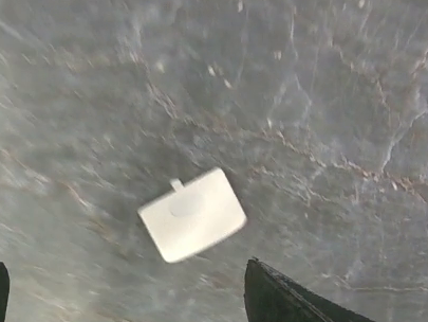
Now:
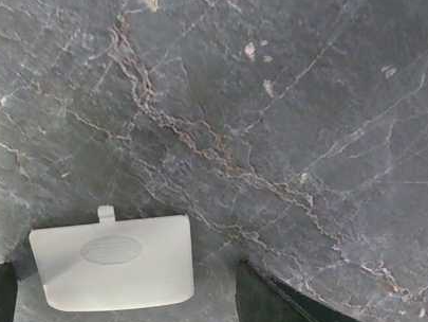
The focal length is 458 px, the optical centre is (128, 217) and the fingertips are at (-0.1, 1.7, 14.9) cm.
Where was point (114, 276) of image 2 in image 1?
[193, 222]
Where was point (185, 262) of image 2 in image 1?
[232, 199]
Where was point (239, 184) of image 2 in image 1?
[239, 140]
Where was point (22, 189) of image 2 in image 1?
[128, 187]
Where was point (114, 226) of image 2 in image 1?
[183, 190]
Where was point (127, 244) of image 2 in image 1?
[194, 198]
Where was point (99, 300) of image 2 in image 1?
[192, 242]
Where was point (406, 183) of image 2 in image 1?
[324, 105]
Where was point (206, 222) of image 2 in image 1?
[233, 171]
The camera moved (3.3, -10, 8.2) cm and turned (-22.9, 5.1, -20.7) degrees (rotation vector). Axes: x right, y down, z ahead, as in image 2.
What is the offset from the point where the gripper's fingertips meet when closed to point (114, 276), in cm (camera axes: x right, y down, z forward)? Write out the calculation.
Same point in image 1: (193, 222)
Lens distortion: small
Corrected for the turn = (193, 222) rotated by (22.9, -5.1, 20.7) degrees = (183, 52)
Disparity in y = 52 - 276 = -224 px
Pixels from centre = 52 - 217 = -165 px
Depth = (focal length · move down - pixels from centre · move ahead) / disparity = (458 · (-10) - (-165) · 8.2) / (-224) = (-4580 - (-1353)) / (-224) = -3227 / (-224) = 14.4 cm
Right of the camera = (x - centre x) · depth / focal length = (114 - 128) · 14.4 / 458 = -0.4 cm
Down from the camera = (y - centre y) · depth / focal length = (276 - 217) · 14.4 / 458 = 1.9 cm
From the fingertips = (right, down, depth) - fingertips = (-0.4, 1.9, 14.4) - (-0.1, 1.7, 14.9) = (-0.3, 0.2, -0.5) cm
Would the fingertips close on that exact spot? yes
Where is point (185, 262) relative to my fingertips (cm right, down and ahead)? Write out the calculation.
Same point in image 1: (232, 199)
Lens distortion: small
Corrected for the turn = (232, 199) rotated by (22.9, -5.1, 20.7) degrees = (231, 44)
Disparity in y = 44 - 262 = -218 px
Pixels from centre = 44 - 217 = -173 px
Depth = (focal length · move down - pixels from centre · move ahead) / disparity = (458 · (-10) - (-173) · 8.2) / (-218) = (-4580 - (-1418.6)) / (-218) = -3161.4 / (-218) = 14.5 cm
Right of the camera = (x - centre x) · depth / focal length = (185 - 128) · 14.5 / 458 = 1.8 cm
Down from the camera = (y - centre y) · depth / focal length = (262 - 217) · 14.5 / 458 = 1.4 cm
From the fingertips = (right, down, depth) - fingertips = (1.8, 1.4, 14.5) - (-0.1, 1.7, 14.9) = (1.9, -0.3, -0.4) cm
Would the fingertips close on that exact spot? yes
